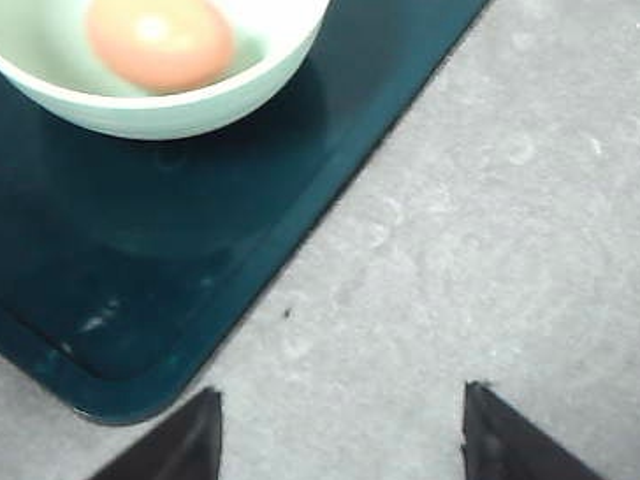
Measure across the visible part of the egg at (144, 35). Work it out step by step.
Real size ≈ 5.5 cm
Edge pixels: (85, 35), (234, 35)
Size in the image = 234 − 85 = 149 px
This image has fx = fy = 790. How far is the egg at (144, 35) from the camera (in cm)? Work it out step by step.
Distance = focal length × real size ÷ size in the image = 790 × 5.5 ÷ 149 = 29.2 cm
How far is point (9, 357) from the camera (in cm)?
26.9
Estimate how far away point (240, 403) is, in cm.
27.3
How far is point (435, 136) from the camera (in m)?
0.325
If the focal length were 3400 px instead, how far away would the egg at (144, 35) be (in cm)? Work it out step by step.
Distance = focal length × real size ÷ size in the image = 3400 × 5.5 ÷ 149 = 125.5 cm
